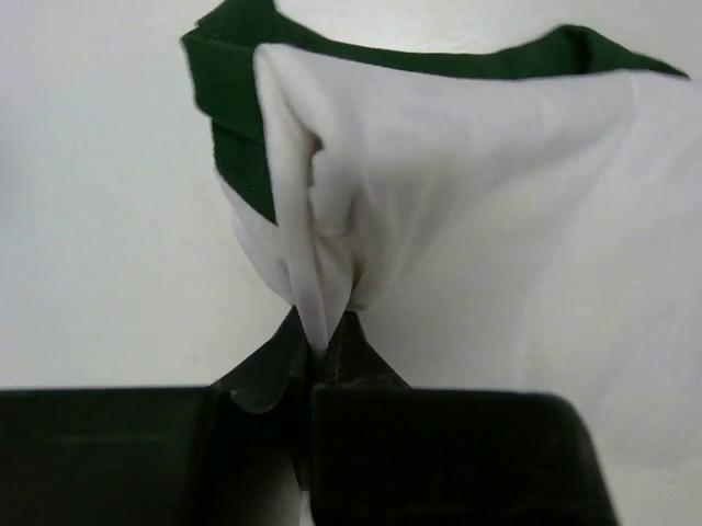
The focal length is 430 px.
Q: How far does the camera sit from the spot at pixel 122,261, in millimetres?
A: About 254 mm.
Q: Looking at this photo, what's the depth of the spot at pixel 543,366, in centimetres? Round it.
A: The depth is 22 cm.
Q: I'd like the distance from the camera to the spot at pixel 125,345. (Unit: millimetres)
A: 265 mm or so.
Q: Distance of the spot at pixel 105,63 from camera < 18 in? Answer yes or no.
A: Yes
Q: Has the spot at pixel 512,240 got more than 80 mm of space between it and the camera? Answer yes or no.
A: Yes
